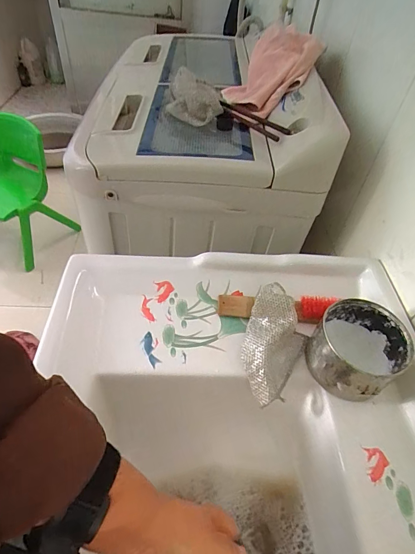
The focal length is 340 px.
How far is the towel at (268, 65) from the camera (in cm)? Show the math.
Edge pixels: (310, 34), (256, 114)
Actual size ≈ 18.5 cm
Size in pixels = sqrt((310 - 256)^2 + (114 - 34)^2) = 97 px
Distance from the camera = focal length * actual size / size in pixels = 340 * 18.5 / 97 = 64.8 cm
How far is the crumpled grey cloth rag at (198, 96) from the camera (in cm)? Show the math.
Edge pixels: (172, 78), (222, 113)
Actual size ≈ 10.9 cm
Size in pixels = sqrt((222 - 172)^2 + (113 - 78)^2) = 61 px
Distance from the camera = focal length * actual size / size in pixels = 340 * 10.9 / 61 = 60.8 cm
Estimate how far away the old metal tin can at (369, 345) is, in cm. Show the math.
Edge pixels: (316, 382), (396, 316)
Actual size ≈ 12.7 cm
Size in pixels = sqrt((396 - 316)^2 + (382 - 316)^2) = 104 px
Distance from the camera = focal length * actual size / size in pixels = 340 * 12.7 / 104 = 41.5 cm
